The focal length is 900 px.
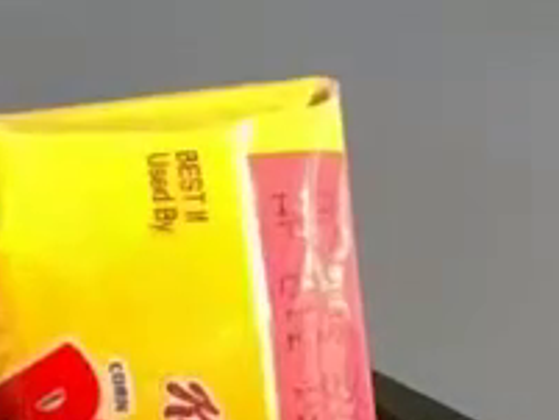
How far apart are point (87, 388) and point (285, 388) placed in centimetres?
1.8

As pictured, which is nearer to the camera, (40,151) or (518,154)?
(40,151)

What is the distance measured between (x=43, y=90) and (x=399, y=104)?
0.281ft

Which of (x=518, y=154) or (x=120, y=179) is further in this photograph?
(x=518, y=154)

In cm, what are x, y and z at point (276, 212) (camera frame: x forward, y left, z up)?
(8.6, 0.1, 0.0)

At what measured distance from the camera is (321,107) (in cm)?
8.9

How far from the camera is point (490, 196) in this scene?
9.19 inches

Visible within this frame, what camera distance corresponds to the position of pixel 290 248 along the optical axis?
0.281 feet

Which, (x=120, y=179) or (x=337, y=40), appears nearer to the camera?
(x=120, y=179)

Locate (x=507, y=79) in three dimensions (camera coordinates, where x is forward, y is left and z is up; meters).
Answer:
(0.238, -0.054, 0.031)

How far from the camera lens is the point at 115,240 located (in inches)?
3.19

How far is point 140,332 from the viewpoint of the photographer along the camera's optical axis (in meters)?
0.082

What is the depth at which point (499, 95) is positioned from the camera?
0.777ft

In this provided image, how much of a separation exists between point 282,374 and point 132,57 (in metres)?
0.143

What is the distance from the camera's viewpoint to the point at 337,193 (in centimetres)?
8.9

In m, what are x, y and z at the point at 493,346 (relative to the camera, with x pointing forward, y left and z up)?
(0.229, -0.050, -0.033)

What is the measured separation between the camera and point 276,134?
8.7cm

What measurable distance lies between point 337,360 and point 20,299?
0.099ft

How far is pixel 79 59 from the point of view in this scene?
210mm

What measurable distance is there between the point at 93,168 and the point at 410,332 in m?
0.154
